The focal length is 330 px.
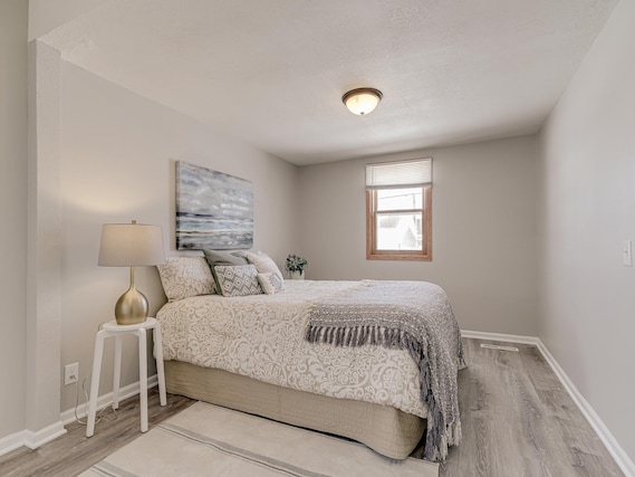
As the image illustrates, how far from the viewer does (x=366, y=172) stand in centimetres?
457

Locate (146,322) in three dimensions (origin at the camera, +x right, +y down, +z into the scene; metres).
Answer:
(-1.13, 0.55, 2.18)

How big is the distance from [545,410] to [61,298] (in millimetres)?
3282

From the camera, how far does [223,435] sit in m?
1.96

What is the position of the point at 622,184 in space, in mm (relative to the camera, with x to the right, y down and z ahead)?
(1586, -279, 1686)

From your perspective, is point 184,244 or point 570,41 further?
point 184,244

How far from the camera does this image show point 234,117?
316 cm

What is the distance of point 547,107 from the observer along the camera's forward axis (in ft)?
9.72

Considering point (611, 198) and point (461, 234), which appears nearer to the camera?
point (611, 198)

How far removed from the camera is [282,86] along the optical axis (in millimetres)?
2542

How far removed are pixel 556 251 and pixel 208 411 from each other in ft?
10.3

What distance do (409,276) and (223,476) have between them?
323 centimetres

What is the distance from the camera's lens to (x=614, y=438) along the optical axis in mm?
1725

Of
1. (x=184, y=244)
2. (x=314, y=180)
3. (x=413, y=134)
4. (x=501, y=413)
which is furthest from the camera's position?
(x=314, y=180)

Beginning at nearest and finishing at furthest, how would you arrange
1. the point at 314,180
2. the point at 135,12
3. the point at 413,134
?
the point at 135,12
the point at 413,134
the point at 314,180

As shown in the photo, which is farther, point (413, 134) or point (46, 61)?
point (413, 134)

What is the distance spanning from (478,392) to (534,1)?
2515mm

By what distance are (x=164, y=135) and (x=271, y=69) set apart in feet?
3.95

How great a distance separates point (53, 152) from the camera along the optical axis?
203cm

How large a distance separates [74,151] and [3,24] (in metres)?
0.73

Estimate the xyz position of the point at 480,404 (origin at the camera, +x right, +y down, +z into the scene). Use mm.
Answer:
(1143, 1167, 2285)

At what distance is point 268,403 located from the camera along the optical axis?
213 centimetres

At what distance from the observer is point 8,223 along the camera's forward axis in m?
1.89
